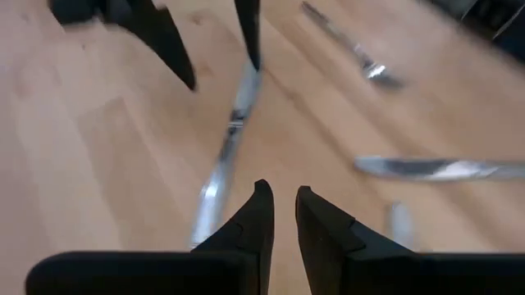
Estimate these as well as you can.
How should I move, left or right, to get my gripper in line with the knife located at x=225, y=147?
left

